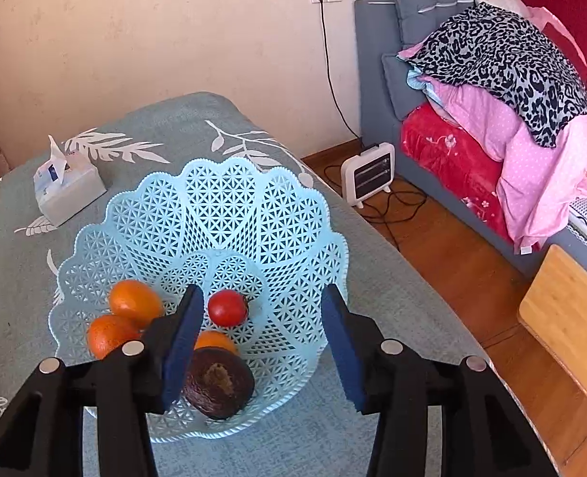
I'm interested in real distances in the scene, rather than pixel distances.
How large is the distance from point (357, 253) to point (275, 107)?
119.6cm

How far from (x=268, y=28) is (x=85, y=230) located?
46.36 inches

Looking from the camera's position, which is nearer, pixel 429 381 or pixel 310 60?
pixel 429 381

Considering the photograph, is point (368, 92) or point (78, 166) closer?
point (78, 166)

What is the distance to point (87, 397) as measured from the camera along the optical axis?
2.31 inches

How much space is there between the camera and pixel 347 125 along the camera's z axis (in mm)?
1522

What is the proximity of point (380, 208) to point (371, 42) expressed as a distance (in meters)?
0.80

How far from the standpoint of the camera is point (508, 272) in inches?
39.47

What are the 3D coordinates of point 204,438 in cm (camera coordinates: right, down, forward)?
(-5.2, 12.8, 14.9)

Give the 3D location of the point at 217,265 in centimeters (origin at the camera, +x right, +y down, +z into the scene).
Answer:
(-6.2, 2.3, 23.6)

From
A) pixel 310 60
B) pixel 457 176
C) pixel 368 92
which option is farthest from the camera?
pixel 368 92

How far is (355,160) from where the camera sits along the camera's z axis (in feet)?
3.94

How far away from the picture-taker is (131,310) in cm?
18.0

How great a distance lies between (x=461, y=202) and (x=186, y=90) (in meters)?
1.25

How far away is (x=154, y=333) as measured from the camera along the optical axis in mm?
83

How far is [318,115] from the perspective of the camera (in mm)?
1399

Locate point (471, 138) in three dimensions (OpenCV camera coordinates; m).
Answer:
(0.739, -0.384, 0.992)

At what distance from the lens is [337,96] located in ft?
4.52

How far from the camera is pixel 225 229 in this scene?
0.820 feet

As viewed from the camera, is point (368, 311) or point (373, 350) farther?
point (368, 311)

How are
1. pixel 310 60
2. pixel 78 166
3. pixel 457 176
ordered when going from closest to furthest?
pixel 78 166
pixel 457 176
pixel 310 60

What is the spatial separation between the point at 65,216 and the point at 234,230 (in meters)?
0.24

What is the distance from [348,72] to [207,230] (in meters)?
1.40
